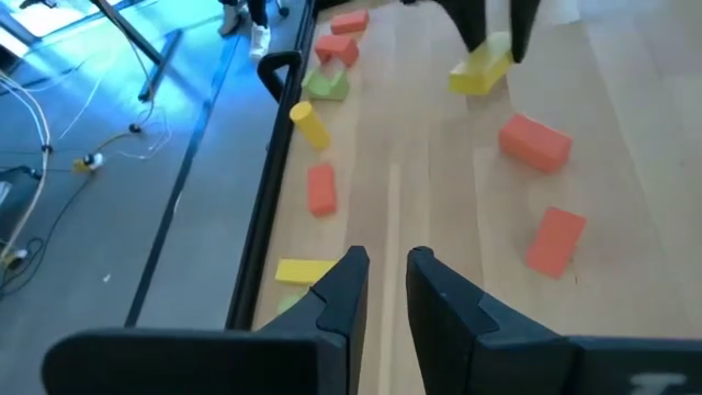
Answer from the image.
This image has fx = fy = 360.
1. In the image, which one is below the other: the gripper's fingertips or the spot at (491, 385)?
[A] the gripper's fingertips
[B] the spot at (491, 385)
[B]
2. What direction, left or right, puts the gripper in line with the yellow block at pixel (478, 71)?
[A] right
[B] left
[A]
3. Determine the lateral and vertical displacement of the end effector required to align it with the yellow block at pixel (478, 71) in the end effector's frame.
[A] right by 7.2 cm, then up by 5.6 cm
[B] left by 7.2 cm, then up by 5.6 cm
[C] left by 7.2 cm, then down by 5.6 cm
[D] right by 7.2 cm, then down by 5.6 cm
[A]
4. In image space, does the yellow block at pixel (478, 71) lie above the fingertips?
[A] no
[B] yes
[B]
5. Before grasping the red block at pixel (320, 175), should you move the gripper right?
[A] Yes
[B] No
[B]
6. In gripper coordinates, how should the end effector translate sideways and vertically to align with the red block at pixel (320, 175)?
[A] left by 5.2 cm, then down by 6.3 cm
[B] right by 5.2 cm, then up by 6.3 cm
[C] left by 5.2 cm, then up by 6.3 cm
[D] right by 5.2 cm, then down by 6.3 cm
[A]
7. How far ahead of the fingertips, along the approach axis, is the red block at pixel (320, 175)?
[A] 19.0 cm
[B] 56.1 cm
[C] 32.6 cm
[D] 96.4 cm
[C]
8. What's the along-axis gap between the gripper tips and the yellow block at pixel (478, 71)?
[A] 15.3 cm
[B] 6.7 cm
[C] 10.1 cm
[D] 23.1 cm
[A]
